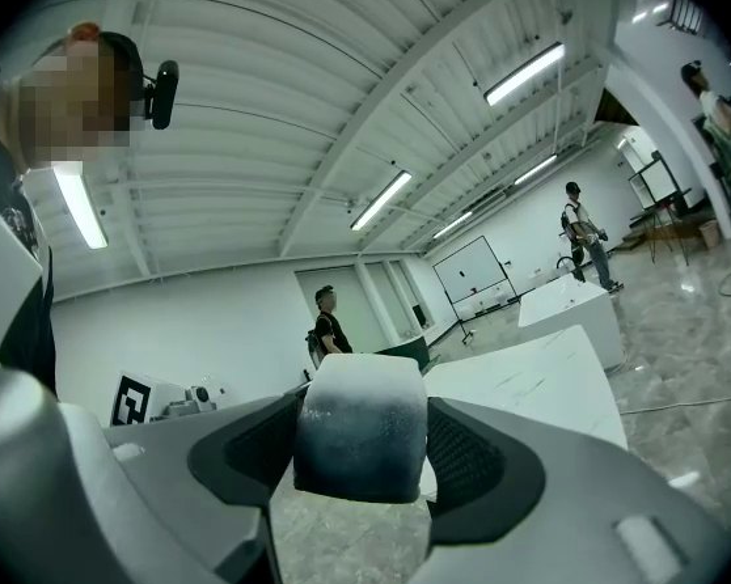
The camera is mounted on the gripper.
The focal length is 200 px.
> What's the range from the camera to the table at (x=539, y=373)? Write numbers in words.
Forty-four centimetres.
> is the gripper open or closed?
the gripper is open, with a clear gap between its two jaws.
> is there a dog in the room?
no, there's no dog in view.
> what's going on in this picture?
it's a wide fisheye view past a pair of gripper jaws into a bright white room with a shiny marble-look floor, white tables and a few people standing around.
